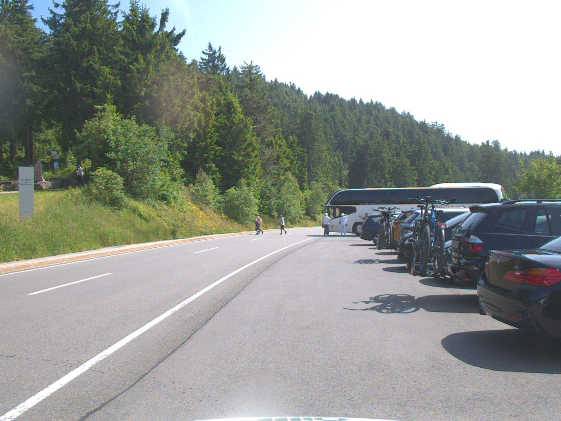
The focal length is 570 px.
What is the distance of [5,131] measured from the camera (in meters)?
52.5

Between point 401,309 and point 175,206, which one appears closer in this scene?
point 401,309

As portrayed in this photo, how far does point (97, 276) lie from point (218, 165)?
2189 inches

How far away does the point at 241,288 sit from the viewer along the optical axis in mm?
11371

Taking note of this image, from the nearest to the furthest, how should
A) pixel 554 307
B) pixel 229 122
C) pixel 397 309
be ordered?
pixel 554 307 → pixel 397 309 → pixel 229 122

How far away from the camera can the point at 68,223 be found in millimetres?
28415

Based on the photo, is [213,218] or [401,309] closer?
[401,309]

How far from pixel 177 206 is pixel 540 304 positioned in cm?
4340

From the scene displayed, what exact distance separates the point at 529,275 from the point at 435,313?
8.42 feet

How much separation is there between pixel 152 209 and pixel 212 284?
103 feet

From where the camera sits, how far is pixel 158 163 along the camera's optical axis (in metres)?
48.2

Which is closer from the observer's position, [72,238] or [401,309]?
[401,309]

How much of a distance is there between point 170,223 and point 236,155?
30571mm

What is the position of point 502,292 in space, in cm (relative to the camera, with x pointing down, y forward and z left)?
(85, 624, -243)

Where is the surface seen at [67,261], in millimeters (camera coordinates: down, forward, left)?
(1793, 20591, 7789)

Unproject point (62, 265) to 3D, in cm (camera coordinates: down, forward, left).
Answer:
(177, 1895, 733)

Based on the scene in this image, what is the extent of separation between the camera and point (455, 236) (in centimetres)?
1022

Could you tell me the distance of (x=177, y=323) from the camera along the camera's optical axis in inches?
308

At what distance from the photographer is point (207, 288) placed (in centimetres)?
1150

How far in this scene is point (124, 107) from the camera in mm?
49740

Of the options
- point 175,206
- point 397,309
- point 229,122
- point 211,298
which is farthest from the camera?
point 229,122

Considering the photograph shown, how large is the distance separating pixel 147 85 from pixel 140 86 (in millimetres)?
1753

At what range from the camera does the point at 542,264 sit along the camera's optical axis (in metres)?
5.89
